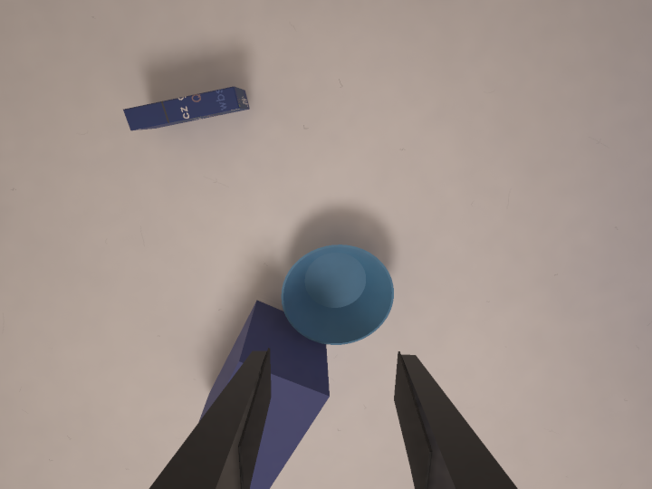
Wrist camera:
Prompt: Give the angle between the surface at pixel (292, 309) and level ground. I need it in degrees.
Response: 63°

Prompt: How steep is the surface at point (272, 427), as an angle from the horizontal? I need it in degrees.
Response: 0°

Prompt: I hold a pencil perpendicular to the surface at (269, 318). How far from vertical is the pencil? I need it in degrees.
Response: 90°

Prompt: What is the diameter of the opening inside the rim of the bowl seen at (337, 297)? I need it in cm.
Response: 10 centimetres

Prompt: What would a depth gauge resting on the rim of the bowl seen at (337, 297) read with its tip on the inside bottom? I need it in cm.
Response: 3 centimetres

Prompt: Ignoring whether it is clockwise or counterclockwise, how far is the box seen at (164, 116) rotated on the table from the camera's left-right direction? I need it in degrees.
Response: 11°

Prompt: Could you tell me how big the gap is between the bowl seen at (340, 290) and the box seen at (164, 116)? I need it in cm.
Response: 12 centimetres

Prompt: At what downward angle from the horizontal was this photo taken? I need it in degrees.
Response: 70°

